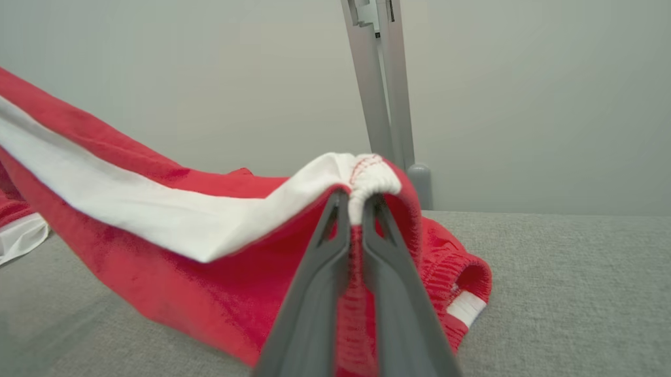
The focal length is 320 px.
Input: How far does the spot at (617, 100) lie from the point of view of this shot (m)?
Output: Looks like 0.38 m.
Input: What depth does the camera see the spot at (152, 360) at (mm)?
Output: The camera is 198 mm from the spot at (152, 360).
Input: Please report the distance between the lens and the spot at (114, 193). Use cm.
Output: Somewhere near 16 cm.
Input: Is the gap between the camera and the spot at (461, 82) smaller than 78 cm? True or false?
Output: True
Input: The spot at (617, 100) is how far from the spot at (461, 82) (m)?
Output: The distance is about 0.19 m.
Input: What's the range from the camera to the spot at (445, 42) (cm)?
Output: 41 cm or so.
